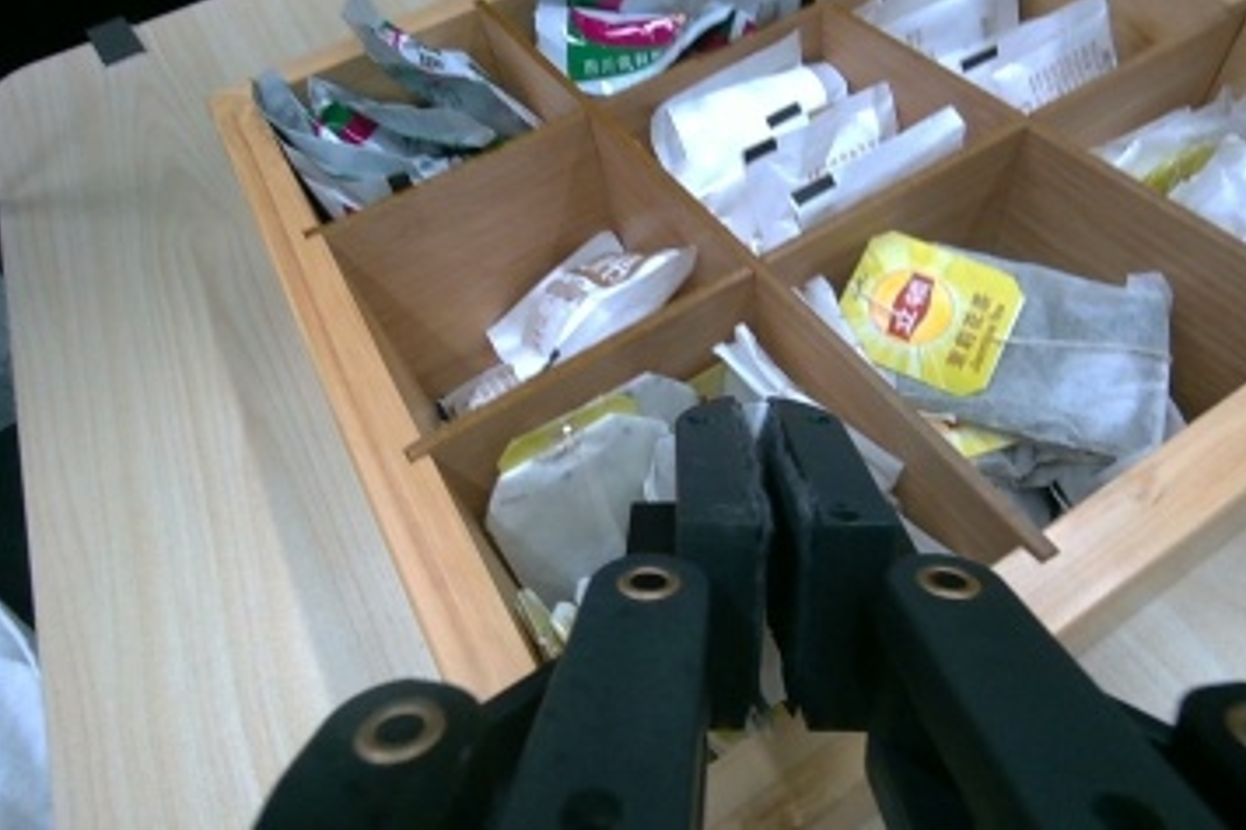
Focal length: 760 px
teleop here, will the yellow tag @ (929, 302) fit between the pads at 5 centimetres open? Yes.
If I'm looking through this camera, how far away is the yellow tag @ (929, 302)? Approx. 14.9 centimetres.
